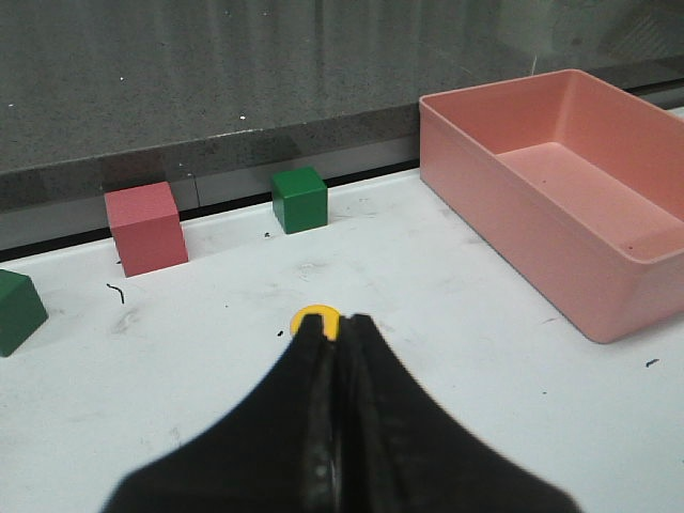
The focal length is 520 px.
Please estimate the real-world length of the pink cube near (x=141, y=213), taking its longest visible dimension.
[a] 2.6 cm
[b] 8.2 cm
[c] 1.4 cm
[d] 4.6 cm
b
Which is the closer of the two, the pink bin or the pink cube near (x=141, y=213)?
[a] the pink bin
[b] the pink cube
b
